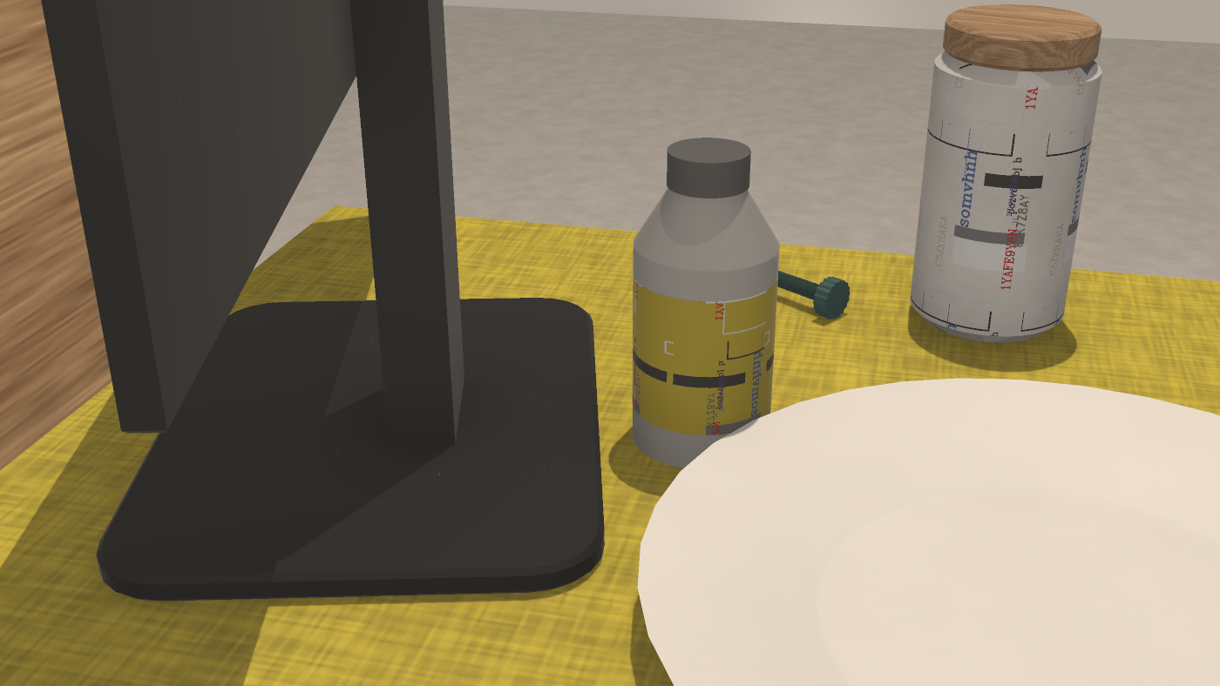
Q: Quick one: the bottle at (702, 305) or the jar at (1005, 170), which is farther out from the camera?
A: the jar
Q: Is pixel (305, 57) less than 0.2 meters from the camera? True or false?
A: false
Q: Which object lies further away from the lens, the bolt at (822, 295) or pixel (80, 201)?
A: the bolt at (822, 295)
